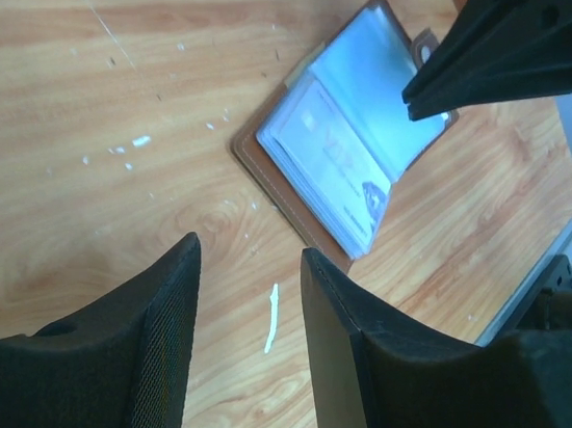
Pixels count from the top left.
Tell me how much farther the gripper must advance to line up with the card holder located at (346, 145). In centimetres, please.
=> 11.2 centimetres
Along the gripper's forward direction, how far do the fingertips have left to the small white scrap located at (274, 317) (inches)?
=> 0.7 inches
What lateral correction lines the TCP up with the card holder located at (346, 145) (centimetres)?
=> right 5.3 centimetres
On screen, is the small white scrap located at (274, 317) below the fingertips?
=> yes
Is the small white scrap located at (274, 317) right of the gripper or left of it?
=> right
